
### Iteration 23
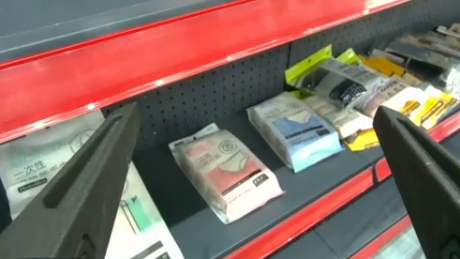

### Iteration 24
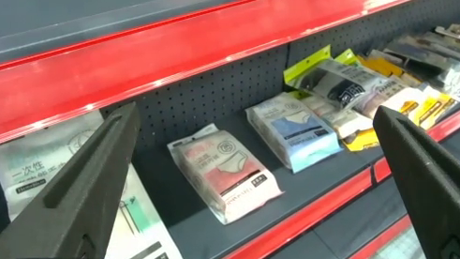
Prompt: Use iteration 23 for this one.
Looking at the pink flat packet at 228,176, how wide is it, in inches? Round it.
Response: 5 in

